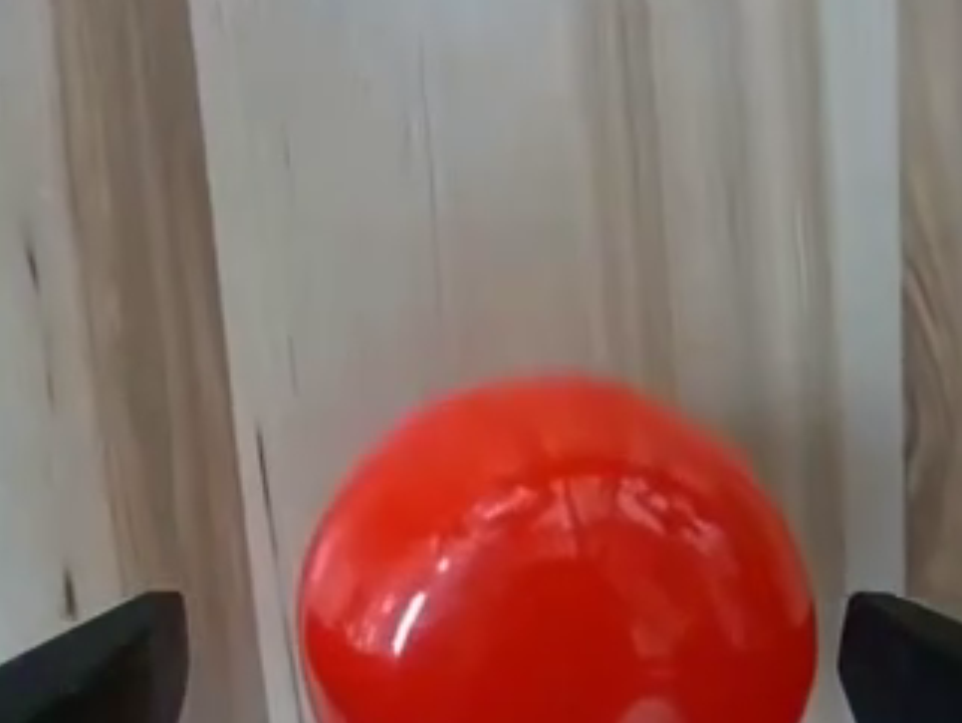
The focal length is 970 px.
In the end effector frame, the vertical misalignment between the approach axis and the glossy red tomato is 0.5 in up.
